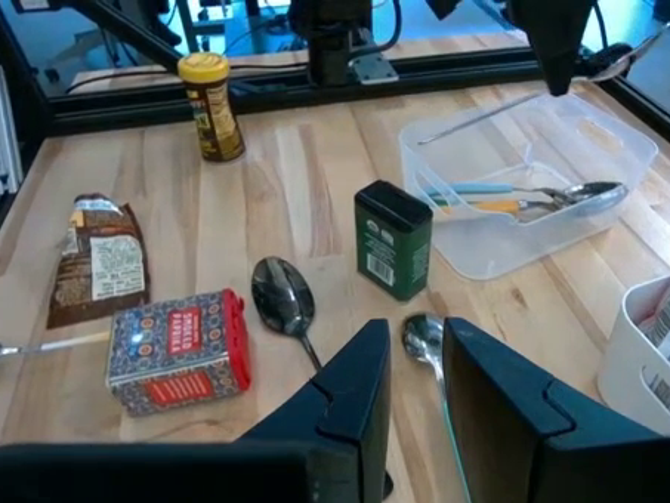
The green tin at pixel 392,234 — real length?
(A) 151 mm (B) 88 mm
B
